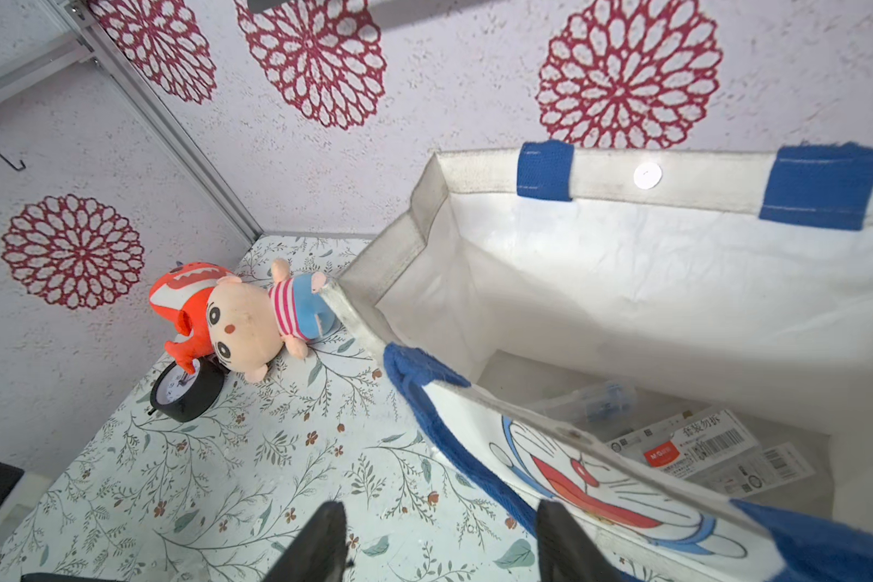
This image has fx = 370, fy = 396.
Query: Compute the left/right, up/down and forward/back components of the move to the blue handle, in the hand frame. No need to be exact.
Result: 0.10 meters to the right, 0.01 meters down and 0.01 meters back
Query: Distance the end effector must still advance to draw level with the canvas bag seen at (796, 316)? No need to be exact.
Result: 0.12 meters
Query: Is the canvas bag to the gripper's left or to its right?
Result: Right
